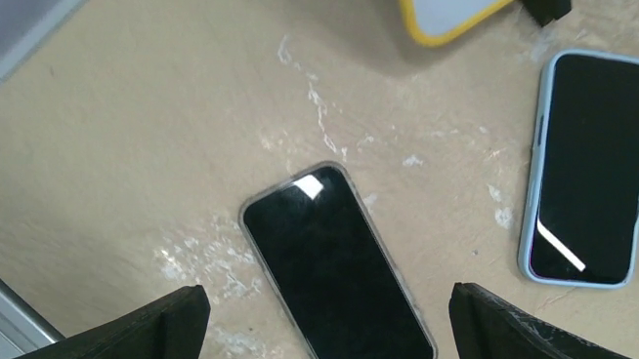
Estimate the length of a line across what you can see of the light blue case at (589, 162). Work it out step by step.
Actual span ≈ 15.2 cm
Endpoints: (574, 286), (603, 52)
Span in the image = √((603 - 574)² + (286 - 52)²) = 236 px
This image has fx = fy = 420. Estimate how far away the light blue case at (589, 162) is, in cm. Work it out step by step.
Depth = focal length · actual span / span in the image = 420 · 15.2 / 236 = 27.1 cm
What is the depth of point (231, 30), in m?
0.265
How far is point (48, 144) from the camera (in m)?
0.262
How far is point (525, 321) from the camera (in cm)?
10.4
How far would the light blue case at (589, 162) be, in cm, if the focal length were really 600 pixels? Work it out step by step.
Depth = focal length · actual span / span in the image = 600 · 15.2 / 236 = 38.6 cm
